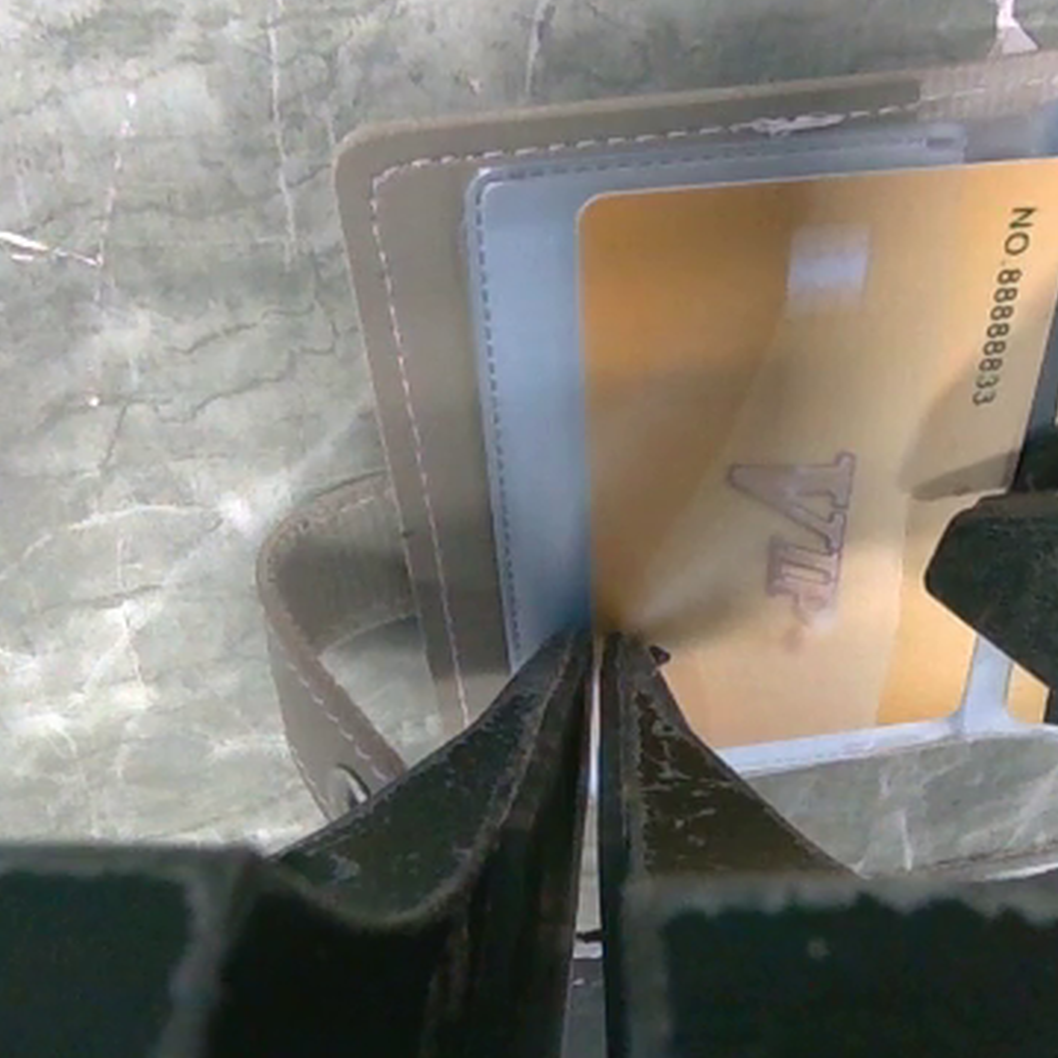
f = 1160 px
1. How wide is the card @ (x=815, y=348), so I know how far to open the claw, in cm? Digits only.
5.3
